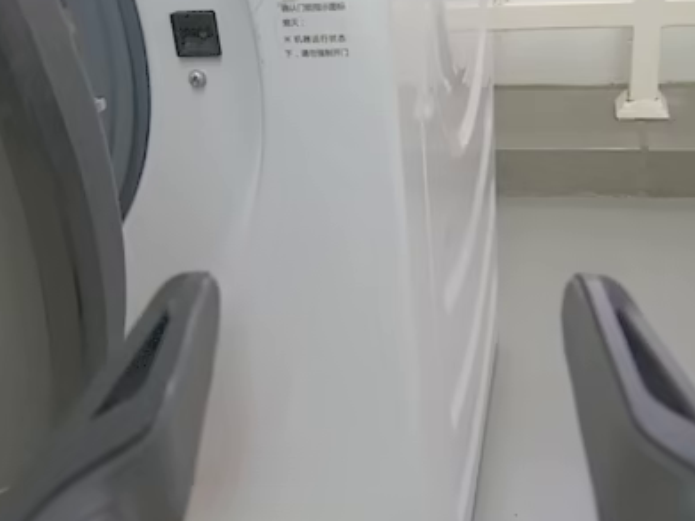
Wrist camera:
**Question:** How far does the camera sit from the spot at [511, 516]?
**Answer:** Relative to the camera, the spot at [511, 516] sits at a depth of 28.2 in.

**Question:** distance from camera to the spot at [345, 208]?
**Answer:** The distance between the lens and the spot at [345, 208] is 15.8 in.

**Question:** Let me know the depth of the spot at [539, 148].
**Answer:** The distance from the camera to the spot at [539, 148] is 45.5 in.

